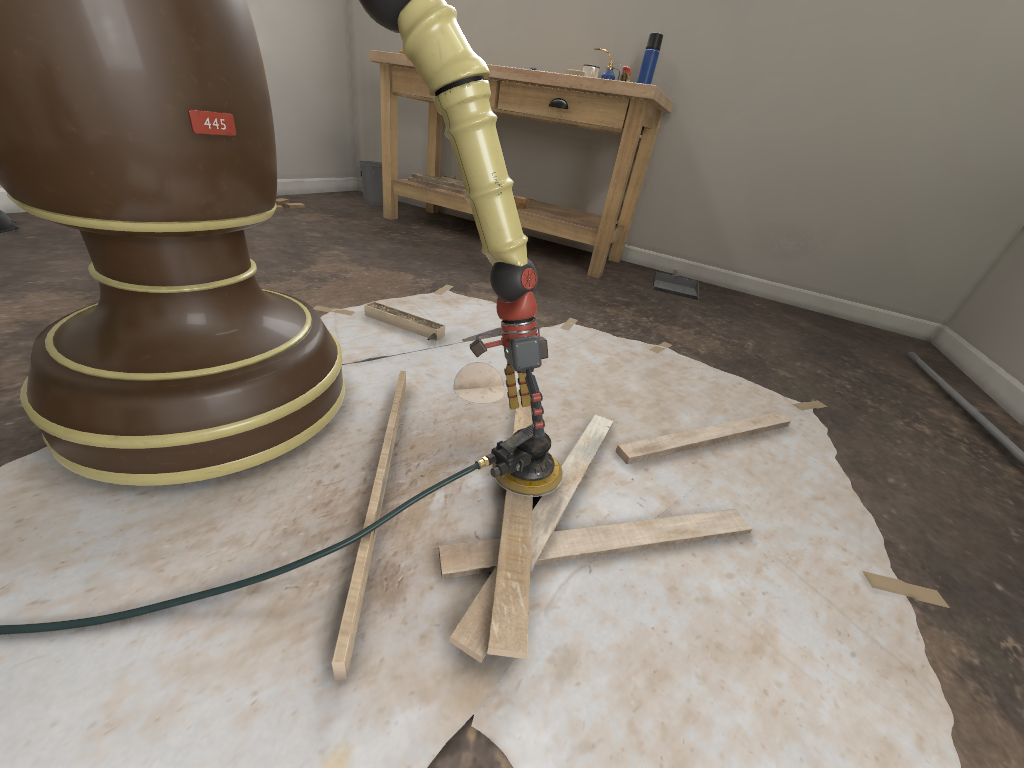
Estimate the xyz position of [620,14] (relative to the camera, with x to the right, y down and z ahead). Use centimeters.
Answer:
(58.5, -199.2, 217.4)

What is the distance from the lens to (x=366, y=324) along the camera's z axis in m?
1.382

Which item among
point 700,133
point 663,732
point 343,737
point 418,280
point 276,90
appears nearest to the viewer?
point 343,737

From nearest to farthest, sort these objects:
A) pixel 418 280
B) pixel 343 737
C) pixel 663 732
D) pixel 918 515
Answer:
pixel 343 737 → pixel 663 732 → pixel 918 515 → pixel 418 280

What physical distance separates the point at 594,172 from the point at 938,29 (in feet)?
5.114

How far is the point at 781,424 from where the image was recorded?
1200mm

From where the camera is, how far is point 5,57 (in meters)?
0.455

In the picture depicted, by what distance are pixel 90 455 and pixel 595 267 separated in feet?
6.877

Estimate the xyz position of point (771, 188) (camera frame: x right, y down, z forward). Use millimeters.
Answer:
(1421, -1070, 2207)

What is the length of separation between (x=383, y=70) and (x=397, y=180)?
0.559 metres

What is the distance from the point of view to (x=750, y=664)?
2.045 feet

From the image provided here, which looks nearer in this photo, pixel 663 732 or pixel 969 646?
pixel 663 732

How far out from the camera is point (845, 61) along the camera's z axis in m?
1.889

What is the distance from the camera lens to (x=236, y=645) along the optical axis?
54.5cm

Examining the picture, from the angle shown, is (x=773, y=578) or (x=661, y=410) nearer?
(x=773, y=578)

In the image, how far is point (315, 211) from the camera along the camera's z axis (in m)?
2.594

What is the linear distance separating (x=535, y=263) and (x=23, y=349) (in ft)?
6.532

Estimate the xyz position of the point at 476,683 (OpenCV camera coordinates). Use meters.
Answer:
(-0.048, 0.407, 0.548)

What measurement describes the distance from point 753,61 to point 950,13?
0.717 meters

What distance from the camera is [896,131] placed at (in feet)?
6.275

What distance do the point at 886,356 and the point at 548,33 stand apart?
2.501 metres

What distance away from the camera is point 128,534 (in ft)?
2.133

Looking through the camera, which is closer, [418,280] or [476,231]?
[418,280]
